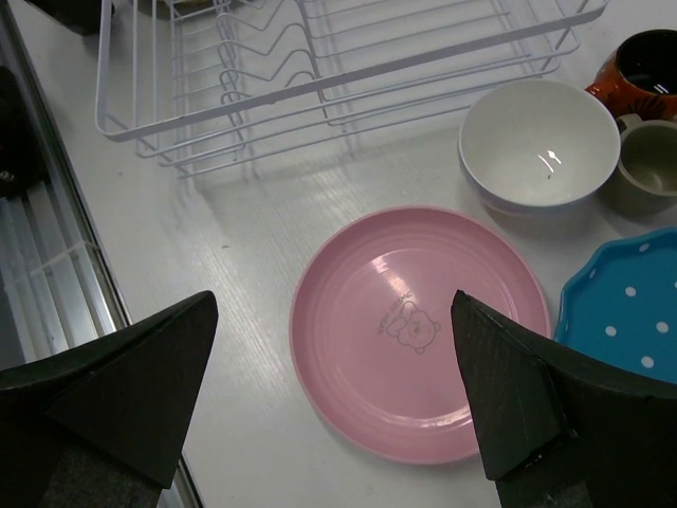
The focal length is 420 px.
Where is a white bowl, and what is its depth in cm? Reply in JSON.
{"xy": [540, 142], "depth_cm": 35.8}
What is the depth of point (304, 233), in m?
0.391
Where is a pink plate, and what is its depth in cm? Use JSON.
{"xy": [374, 357], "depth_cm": 33.7}
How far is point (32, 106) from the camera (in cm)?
50.4
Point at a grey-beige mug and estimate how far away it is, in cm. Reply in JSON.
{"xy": [640, 189], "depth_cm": 30.8}
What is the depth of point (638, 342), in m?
0.308
